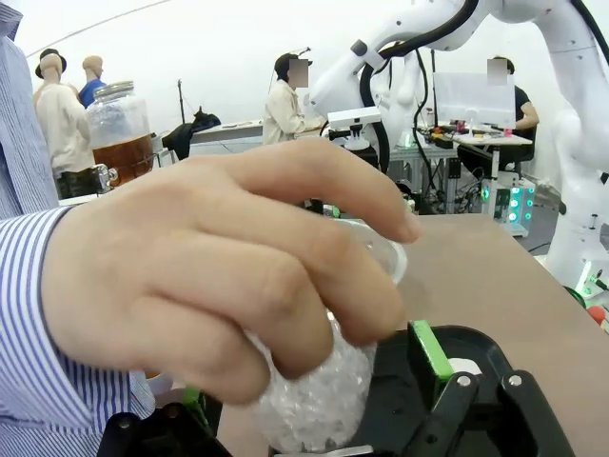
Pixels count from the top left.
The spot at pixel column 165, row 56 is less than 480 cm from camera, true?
yes
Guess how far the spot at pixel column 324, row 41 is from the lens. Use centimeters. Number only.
321.9
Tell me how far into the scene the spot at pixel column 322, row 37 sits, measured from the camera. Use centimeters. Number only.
319.9
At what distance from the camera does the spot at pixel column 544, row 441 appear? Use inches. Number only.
2.7
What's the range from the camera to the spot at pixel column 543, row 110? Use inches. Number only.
113.8
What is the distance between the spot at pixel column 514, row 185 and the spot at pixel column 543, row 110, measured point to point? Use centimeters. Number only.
137.9
